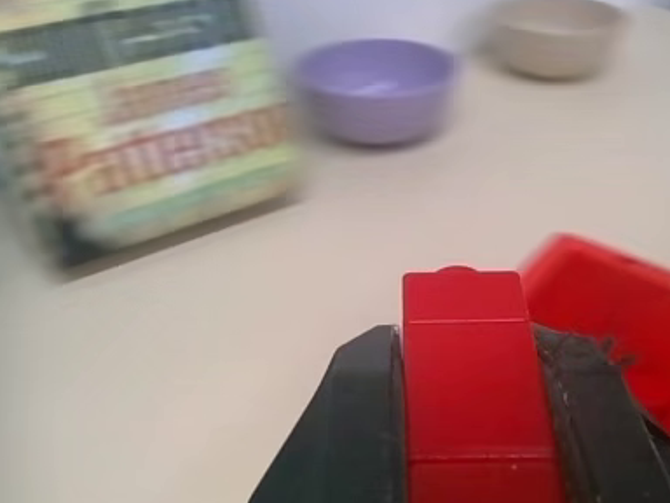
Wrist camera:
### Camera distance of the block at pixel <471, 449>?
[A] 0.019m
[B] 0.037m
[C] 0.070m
[C] 0.070m

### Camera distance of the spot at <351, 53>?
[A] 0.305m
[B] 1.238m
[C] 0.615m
[C] 0.615m

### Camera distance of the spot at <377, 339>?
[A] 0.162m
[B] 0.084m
[B] 0.084m

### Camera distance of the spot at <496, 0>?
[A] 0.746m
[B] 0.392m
[A] 0.746m

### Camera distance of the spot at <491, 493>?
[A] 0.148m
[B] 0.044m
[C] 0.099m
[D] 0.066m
[D] 0.066m

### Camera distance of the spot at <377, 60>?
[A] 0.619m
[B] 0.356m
[A] 0.619m

